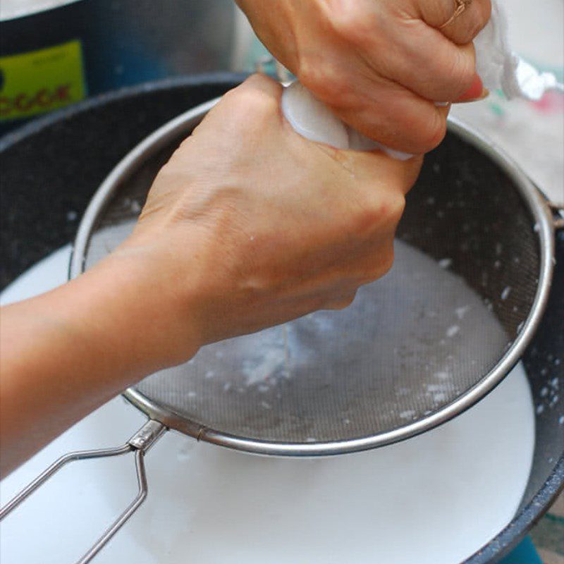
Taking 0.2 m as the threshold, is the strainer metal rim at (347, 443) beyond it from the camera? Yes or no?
yes
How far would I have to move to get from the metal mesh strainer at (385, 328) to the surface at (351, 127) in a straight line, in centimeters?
around 15.8 cm
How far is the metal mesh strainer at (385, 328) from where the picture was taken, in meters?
around 0.572 m
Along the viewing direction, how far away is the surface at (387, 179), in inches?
around 17.1 in
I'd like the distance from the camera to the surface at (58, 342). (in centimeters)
around 37.3 cm
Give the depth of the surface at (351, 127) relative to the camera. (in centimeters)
around 43.9 cm
